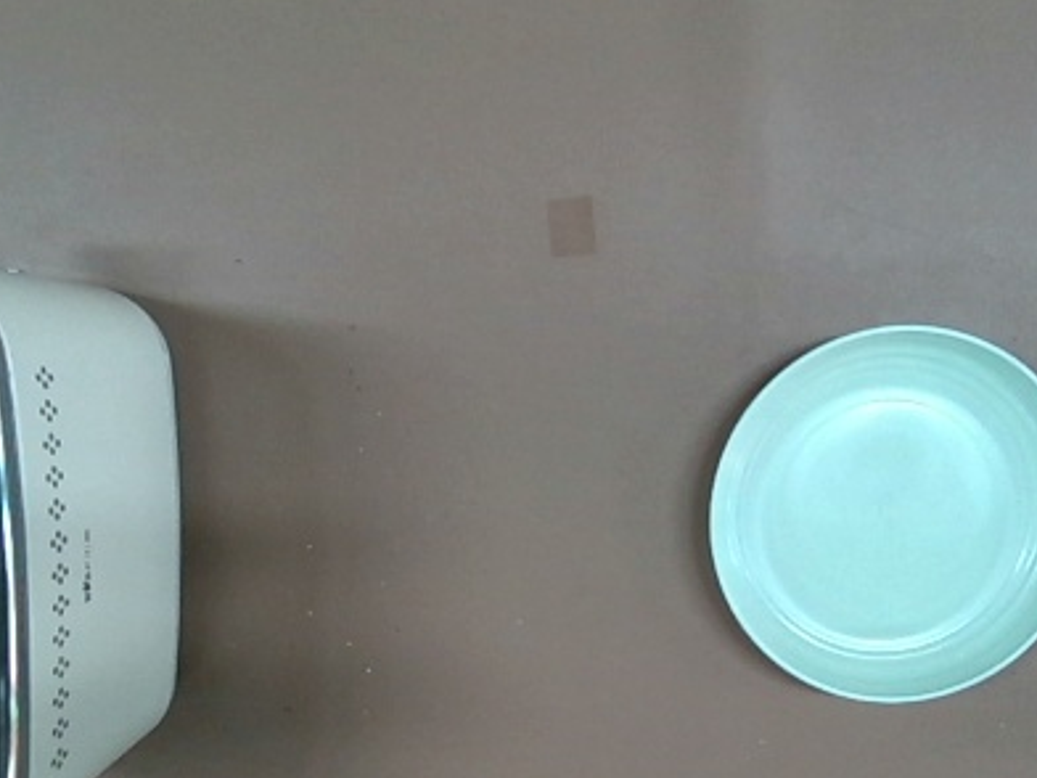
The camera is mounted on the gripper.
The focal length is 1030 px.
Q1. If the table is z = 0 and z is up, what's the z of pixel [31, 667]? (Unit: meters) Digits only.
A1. 0.170

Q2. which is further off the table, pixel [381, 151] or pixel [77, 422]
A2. pixel [77, 422]

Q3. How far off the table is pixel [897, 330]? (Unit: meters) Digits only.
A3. 0.021

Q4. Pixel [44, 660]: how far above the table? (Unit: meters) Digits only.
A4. 0.163

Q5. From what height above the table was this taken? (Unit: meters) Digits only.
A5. 0.553

